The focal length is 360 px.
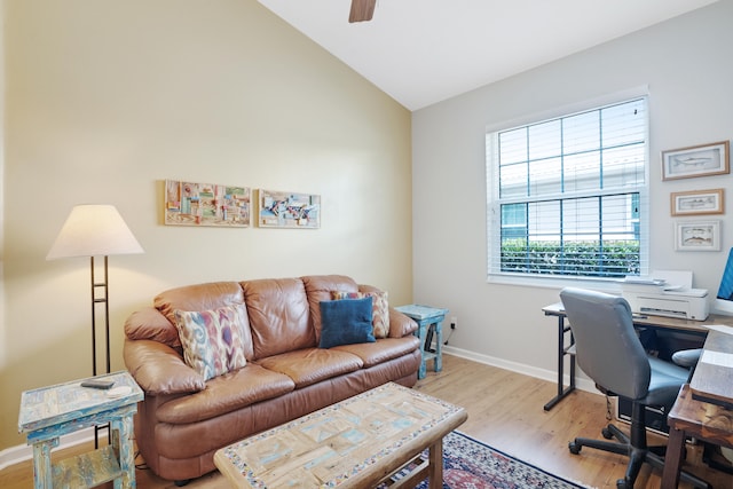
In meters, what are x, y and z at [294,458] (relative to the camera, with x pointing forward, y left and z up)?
(1.39, 0.27, -0.82)

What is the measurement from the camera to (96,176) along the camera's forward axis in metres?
2.38

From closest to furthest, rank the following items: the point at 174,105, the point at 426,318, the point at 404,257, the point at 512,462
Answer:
the point at 512,462 < the point at 174,105 < the point at 426,318 < the point at 404,257

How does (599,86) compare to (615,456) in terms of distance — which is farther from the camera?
(599,86)

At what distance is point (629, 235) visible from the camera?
2898 millimetres

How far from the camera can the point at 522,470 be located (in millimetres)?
2014

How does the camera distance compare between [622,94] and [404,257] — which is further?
[404,257]

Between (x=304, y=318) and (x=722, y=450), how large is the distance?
2838mm

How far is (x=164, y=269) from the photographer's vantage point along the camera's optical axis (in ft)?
8.75

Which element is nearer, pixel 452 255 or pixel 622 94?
pixel 622 94

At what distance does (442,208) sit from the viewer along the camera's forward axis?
4.14 metres

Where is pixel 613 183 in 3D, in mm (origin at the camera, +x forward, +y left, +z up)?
(2977, -2035, 501)

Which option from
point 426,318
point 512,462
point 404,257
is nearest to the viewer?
point 512,462

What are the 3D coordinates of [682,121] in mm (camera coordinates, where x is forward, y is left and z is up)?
(2607, -2279, 885)

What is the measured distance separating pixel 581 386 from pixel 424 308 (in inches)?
59.9

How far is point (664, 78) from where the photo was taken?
268 cm

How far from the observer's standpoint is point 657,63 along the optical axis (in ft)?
8.87

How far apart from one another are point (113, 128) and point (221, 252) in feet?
3.67

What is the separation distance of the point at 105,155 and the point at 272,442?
217cm

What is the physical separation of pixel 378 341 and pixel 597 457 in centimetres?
159

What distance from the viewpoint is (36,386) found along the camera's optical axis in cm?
220

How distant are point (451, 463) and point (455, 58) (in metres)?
3.28

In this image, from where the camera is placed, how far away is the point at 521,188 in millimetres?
3572
